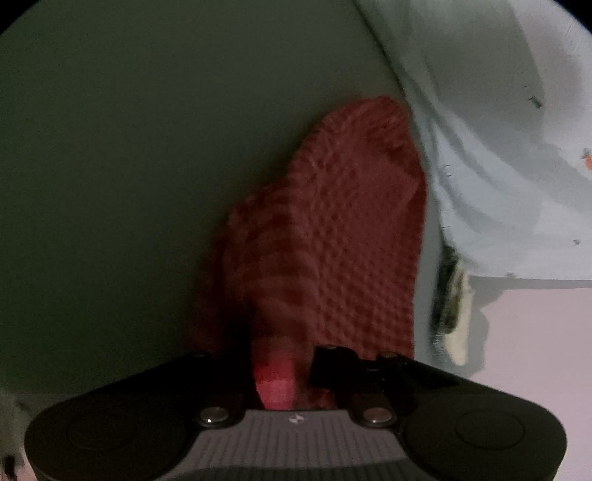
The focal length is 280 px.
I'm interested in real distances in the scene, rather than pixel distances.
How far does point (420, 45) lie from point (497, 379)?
2.966ft

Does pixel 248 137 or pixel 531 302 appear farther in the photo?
pixel 531 302

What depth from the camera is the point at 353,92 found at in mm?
288

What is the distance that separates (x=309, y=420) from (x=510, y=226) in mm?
752

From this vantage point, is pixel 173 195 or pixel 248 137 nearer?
pixel 173 195

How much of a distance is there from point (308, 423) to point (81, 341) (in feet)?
0.38

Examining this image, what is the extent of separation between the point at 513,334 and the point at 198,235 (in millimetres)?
958

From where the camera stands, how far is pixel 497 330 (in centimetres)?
71.8

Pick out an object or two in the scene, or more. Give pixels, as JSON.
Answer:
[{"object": "red knitted cloth", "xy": [333, 229]}]

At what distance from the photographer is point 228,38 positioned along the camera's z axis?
0.15 meters

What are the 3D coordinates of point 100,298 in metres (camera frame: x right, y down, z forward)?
(-0.096, 0.016, 0.110)

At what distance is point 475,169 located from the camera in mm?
505

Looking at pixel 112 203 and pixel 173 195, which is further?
pixel 173 195

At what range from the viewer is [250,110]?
17.5 centimetres

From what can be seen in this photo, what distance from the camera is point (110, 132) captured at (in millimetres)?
105

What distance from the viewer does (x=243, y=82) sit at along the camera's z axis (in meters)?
0.17

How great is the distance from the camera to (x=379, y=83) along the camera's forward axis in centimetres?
35.7

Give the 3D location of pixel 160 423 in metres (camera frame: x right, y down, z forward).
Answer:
(-0.035, 0.041, 0.057)
